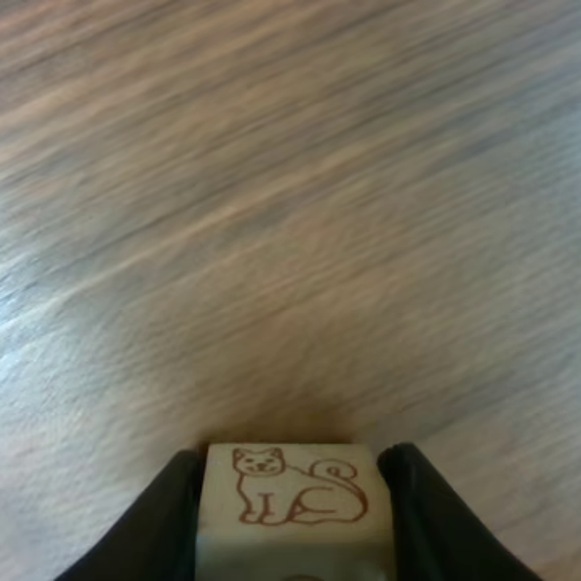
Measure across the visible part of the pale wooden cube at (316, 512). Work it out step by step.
True span ≈ 2.8 cm
Edge pixels: (200, 512), (389, 512)
Span in the image = 389 - 200 = 189 px
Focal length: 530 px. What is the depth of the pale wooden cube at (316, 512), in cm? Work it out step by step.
Distance from the camera = focal length × true span / span in the image = 530 × 2.8 / 189 = 7.9 cm
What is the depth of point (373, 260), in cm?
10.1
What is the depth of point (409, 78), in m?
0.097
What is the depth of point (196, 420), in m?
0.101
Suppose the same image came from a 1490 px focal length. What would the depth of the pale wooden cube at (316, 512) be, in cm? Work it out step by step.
Distance from the camera = focal length × true span / span in the image = 1490 × 2.8 / 189 = 22.1 cm
